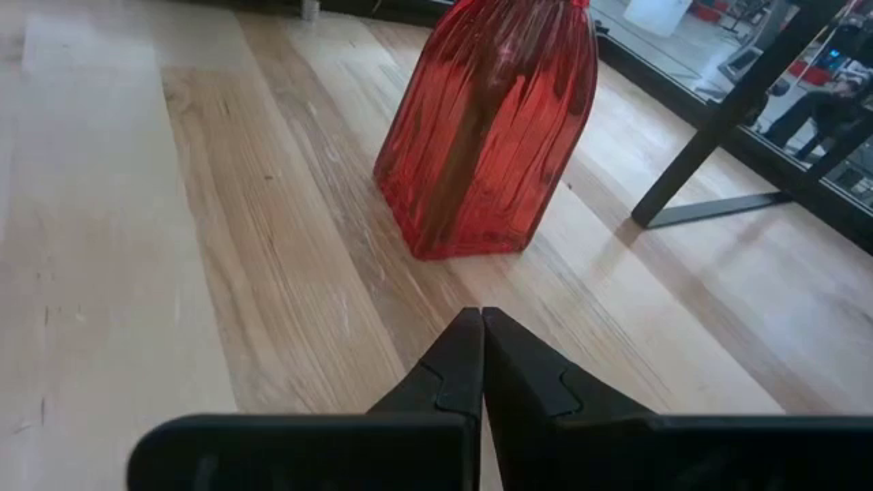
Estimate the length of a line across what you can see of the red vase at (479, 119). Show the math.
Real span ~ 6.3 cm
Opposite edges: (406, 89), (569, 157)
Span in pixels = sqrt((569 - 406)**2 + (157 - 89)**2) = 177 px
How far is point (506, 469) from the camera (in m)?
0.080
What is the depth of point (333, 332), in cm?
12.4
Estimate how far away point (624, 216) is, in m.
0.229
